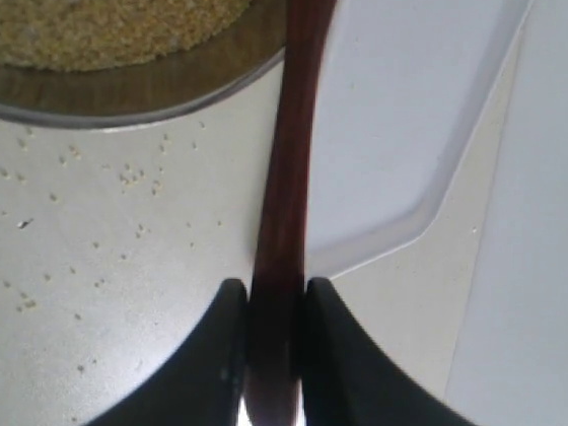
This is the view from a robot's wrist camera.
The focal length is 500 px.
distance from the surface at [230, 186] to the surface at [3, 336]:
4.3 inches
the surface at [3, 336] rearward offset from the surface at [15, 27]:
3.8 inches
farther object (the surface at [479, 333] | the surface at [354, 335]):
The surface at [479, 333]
